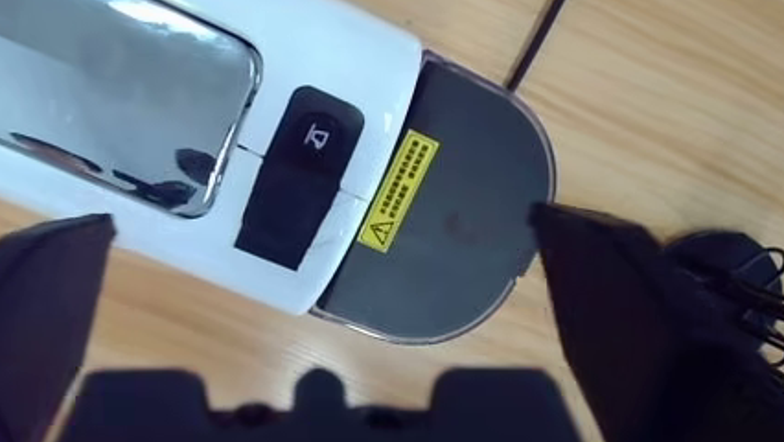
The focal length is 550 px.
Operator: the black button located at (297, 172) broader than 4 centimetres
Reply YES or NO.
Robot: NO
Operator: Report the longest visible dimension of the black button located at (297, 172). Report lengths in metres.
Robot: The estimate for the length of the black button located at (297, 172) is 0.048 metres.
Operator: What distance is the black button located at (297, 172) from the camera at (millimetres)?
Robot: The black button located at (297, 172) sits 143 millimetres from the camera.
